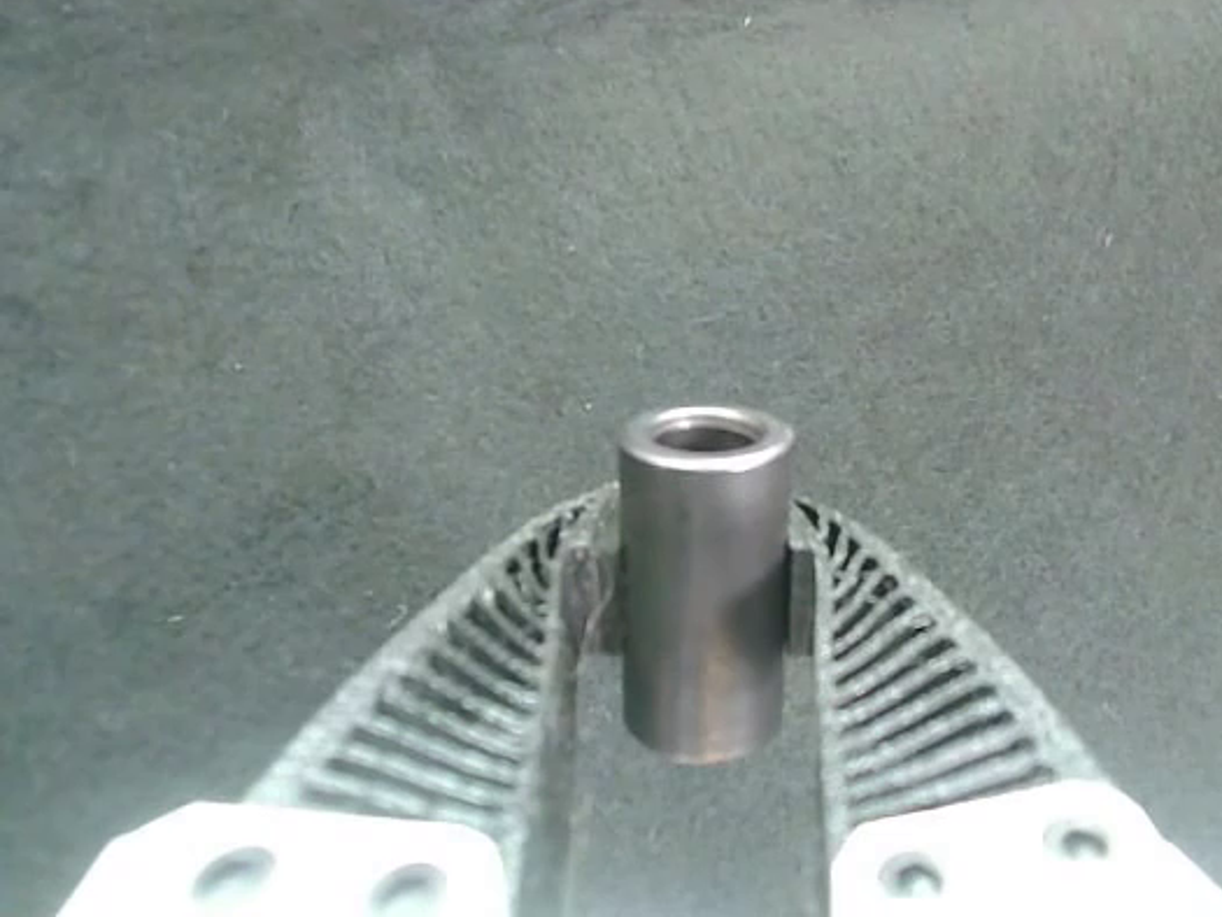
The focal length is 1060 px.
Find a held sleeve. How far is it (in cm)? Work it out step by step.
Pixel: (701, 580)
Edges: (699, 762), (705, 406)
Size in the image = sqrt((705 - 699)^2 + (762 - 406)^2) = 356 px
Real size ≈ 4.1 cm
Distance = focal length * real size / size in the image = 1060 * 4.1 / 356 = 12.2 cm
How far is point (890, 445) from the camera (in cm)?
19.8
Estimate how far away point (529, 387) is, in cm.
18.2
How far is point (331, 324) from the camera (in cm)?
17.5
